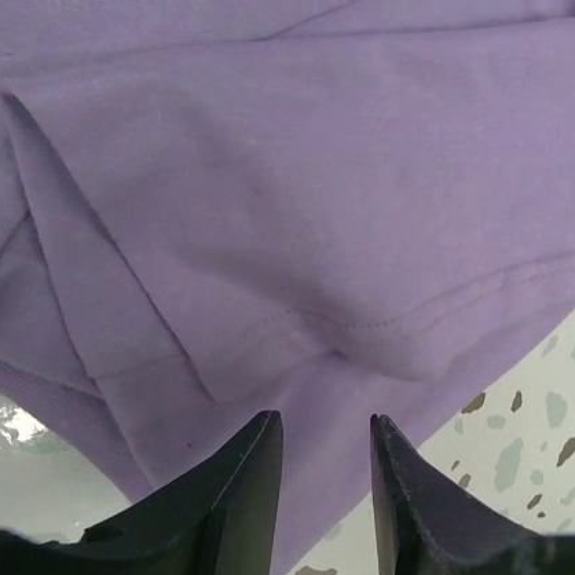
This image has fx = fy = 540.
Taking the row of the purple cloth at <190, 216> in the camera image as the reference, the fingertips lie below it.
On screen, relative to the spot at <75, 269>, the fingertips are lower.
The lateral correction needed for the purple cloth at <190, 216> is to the left.
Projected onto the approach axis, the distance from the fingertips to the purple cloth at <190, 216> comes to 3.6 centimeters.
